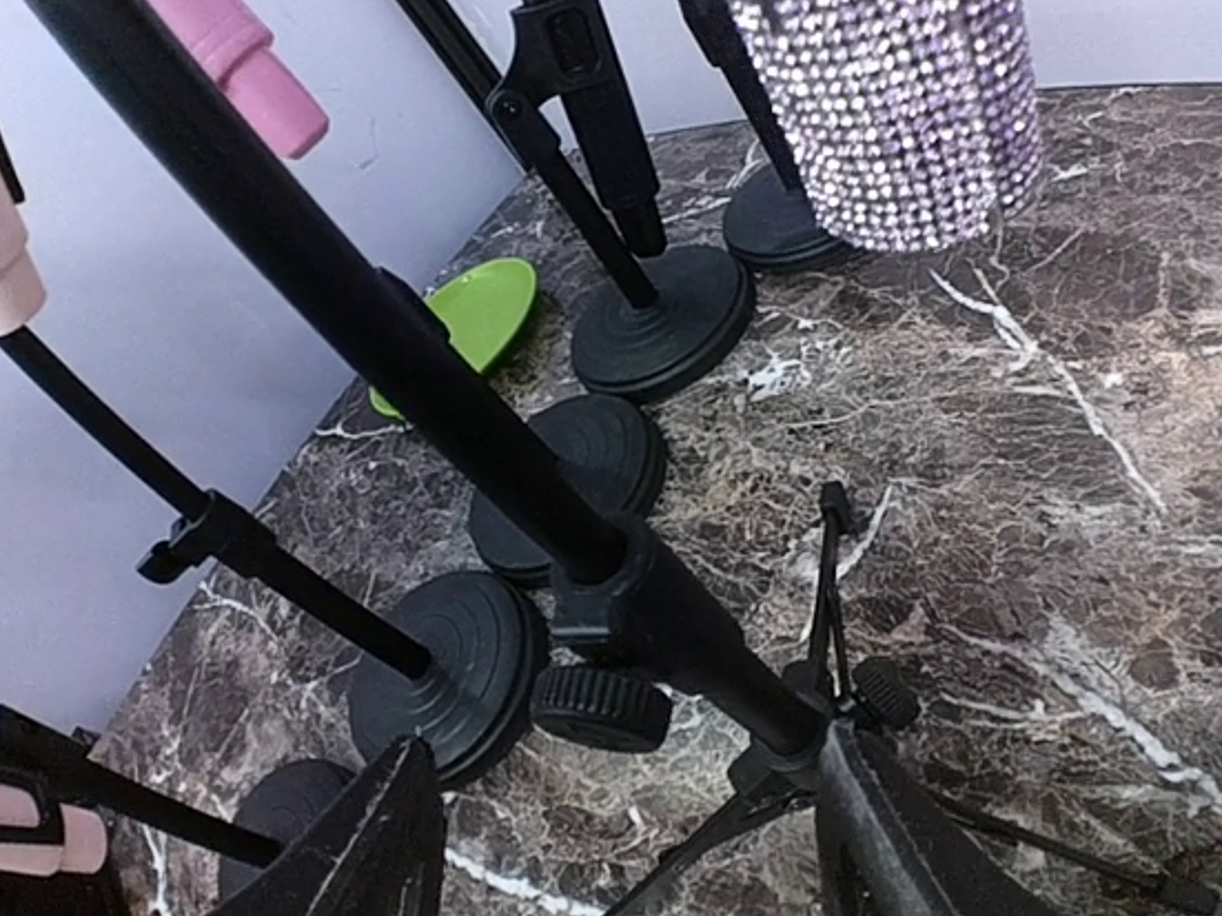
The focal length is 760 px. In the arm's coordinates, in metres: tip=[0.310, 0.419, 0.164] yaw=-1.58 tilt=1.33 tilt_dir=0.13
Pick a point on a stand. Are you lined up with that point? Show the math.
Stand: pixel (360, 298)
Going straight down, the gripper lands at: (879, 903)
Gap right in the picture ~ -0.001 m
Gap up in the picture ~ 0.032 m
Picture right, in the arm's axes = (cos(yaw), sin(yaw)) = (cos(-1.58), sin(-1.58)) = (-0.009, -1.000)
Picture up, in the arm's axes = (-sin(yaw), cos(yaw)) = (1.000, -0.009)
Move = gap right * picture right + gap up * picture up = -0.001 * (-0.009, -1.000) + 0.032 * (1.000, -0.009) = (0.032, 0.001) m
Target = tip + move = (0.310, 0.419) + (0.032, 0.001) = (0.342, 0.420) m
Distance to move = sqrt(0.032**2 + 0.001**2) = 0.032 m
Lined up (within 0.02 m)? 0.032 >= 0.02, so no
